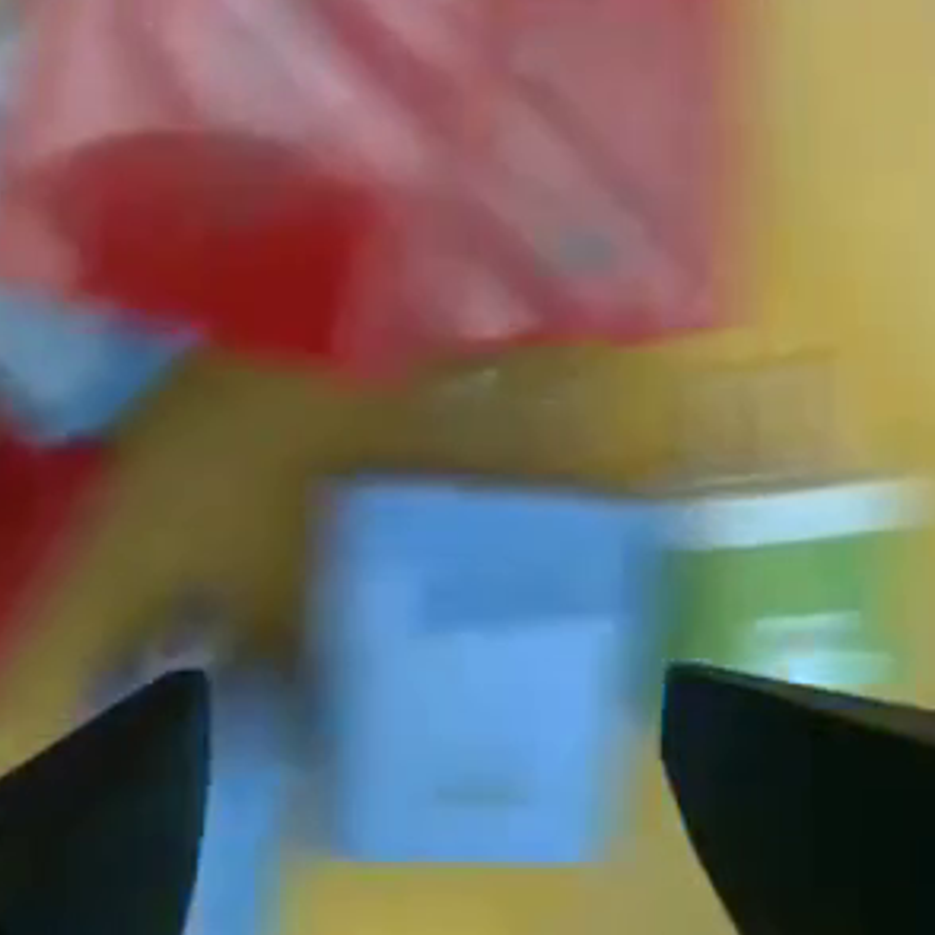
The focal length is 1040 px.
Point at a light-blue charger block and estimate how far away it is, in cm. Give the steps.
Pixel: (488, 586)
Edges: (467, 863), (491, 488)
Size in pixels = sqrt((491 - 467)^2 + (863 - 488)^2) = 376 px
True size: about 5.4 cm
Distance from the camera = focal length * true size / size in pixels = 1040 * 5.4 / 376 = 14.9 cm
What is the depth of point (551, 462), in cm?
16.7
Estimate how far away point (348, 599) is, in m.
0.139
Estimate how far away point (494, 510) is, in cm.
13.7
